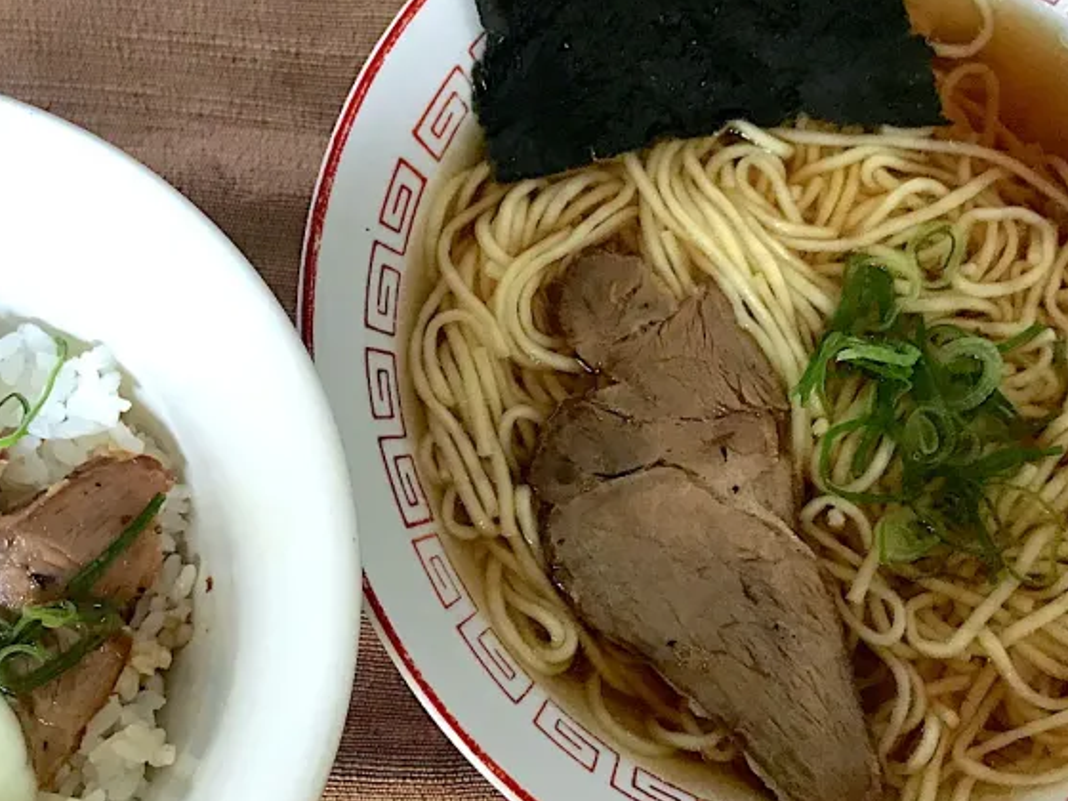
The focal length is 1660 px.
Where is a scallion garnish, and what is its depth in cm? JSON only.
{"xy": [922, 414], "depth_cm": 32.8}
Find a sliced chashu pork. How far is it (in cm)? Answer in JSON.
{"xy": [702, 531], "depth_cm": 31.2}
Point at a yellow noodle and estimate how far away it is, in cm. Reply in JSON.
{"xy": [784, 273], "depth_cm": 34.5}
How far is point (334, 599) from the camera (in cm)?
22.6
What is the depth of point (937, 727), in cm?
32.1
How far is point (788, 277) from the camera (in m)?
0.345
